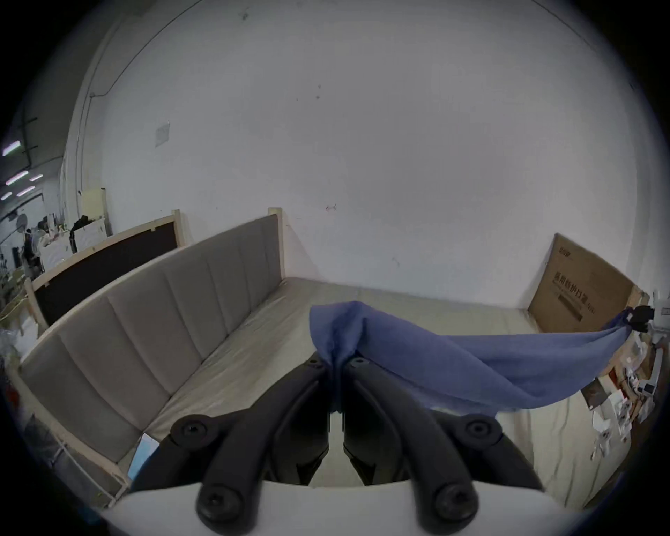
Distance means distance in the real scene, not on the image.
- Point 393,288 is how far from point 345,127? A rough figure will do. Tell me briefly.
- Just about 31 in.
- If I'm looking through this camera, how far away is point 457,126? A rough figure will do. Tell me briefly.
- Depth: 23 in.
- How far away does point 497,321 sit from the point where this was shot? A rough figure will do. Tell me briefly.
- I'd estimate 29 in.
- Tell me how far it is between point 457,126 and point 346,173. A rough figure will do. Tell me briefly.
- About 22 in.
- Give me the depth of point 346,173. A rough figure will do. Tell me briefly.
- Roughly 32 in.
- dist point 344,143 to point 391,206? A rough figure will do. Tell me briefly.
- Around 14 in.
